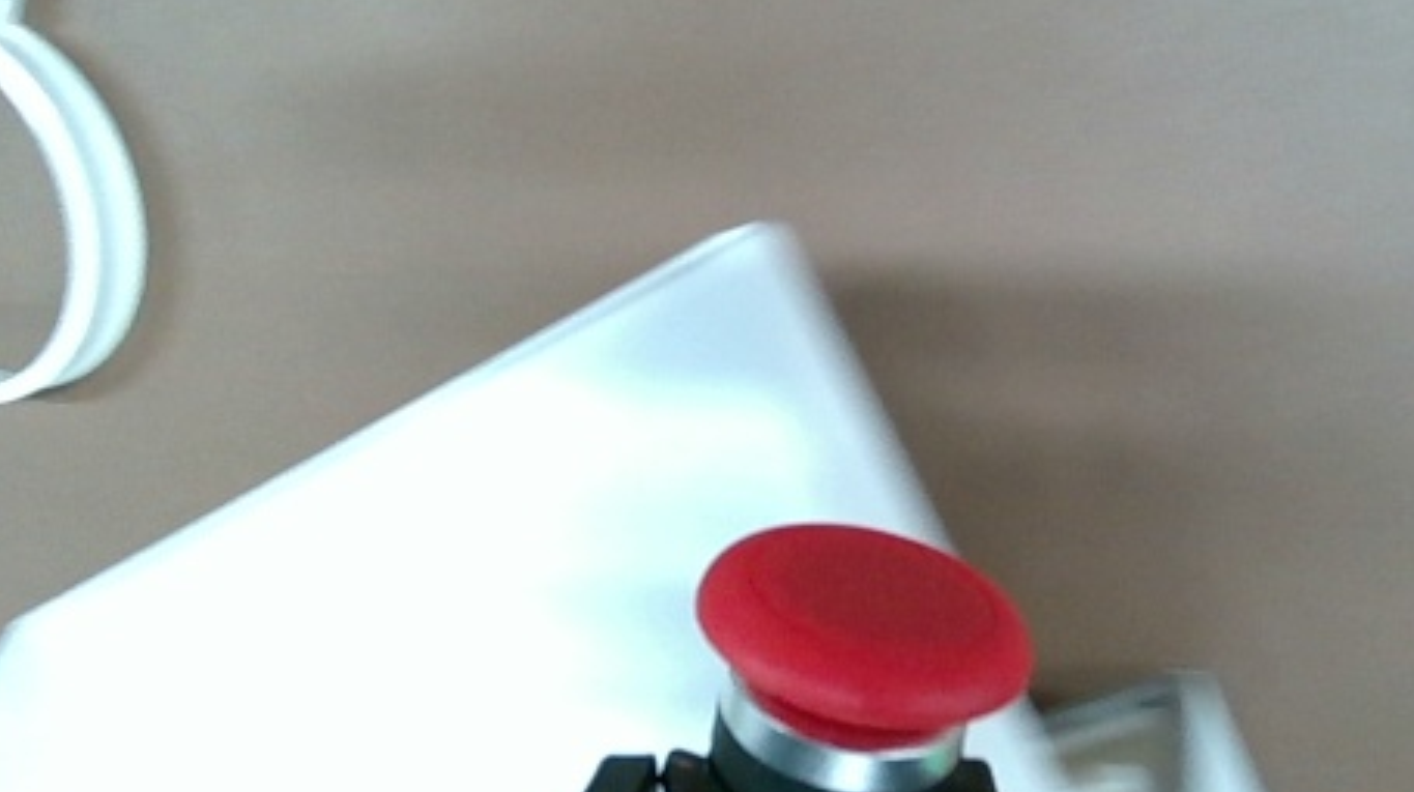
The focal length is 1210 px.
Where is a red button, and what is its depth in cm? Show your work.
Pixel: (865, 638)
Edge pixels: (707, 636), (1027, 636)
Size in the image = 1027 - 707 = 320 px
Actual size ≈ 3.8 cm
Depth = focal length × actual size / size in the image = 1210 × 3.8 / 320 = 14.4 cm
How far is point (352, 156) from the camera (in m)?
0.454
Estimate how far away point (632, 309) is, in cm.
27.4
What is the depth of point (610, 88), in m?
0.421
